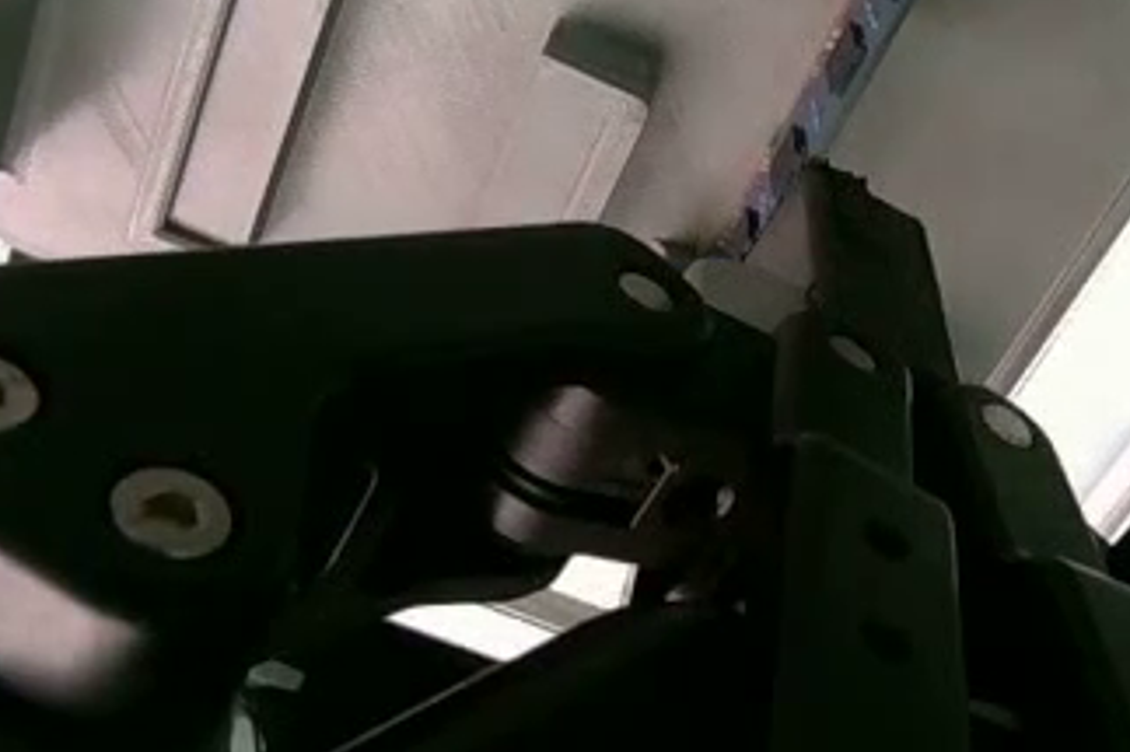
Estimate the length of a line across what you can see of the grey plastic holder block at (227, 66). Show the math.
True size ≈ 1.8 cm
Edges: (184, 52), (307, 94)
Size in pixels = sqrt((307 - 184)^2 + (94 - 52)^2) = 130 px
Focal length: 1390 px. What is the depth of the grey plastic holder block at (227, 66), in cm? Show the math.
Depth = focal length * true size / size in pixels = 1390 * 1.8 / 130 = 19.2 cm
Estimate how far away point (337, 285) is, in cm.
9.8
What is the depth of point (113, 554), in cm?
7.0
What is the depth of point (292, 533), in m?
0.077
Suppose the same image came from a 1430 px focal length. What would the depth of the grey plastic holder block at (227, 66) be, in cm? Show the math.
Depth = focal length * true size / size in pixels = 1430 * 1.8 / 130 = 19.8 cm
